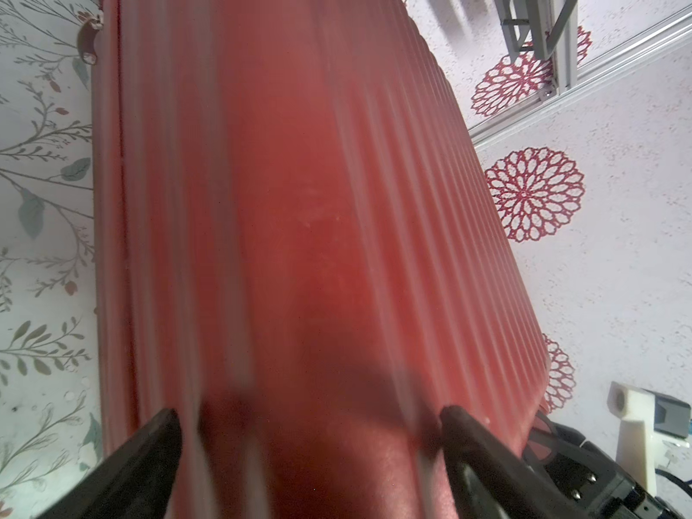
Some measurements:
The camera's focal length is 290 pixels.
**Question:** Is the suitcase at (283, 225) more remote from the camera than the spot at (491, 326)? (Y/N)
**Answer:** N

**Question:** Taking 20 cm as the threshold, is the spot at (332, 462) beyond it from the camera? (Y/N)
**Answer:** N

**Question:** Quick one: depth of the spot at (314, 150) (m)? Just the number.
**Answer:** 0.097

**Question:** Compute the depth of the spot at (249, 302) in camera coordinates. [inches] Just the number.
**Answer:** 3.2

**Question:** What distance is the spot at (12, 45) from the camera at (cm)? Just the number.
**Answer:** 22.0

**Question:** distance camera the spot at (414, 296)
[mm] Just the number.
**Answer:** 120

